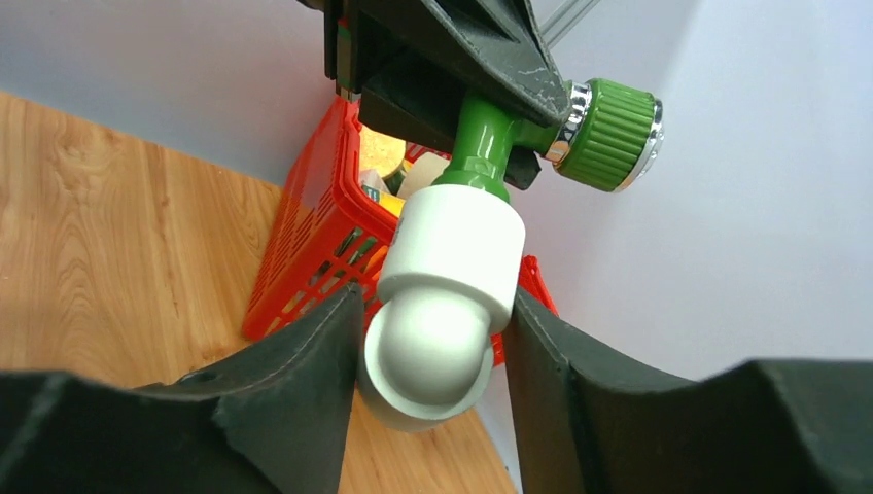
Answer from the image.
> I'm trying to figure out where the white elbow fitting is compared to the tips of the gripper fingers. Can you give me x, y, z in inches? The axes follow the camera: x right, y up, z forward.
(0.4, 0.3, -1.3)
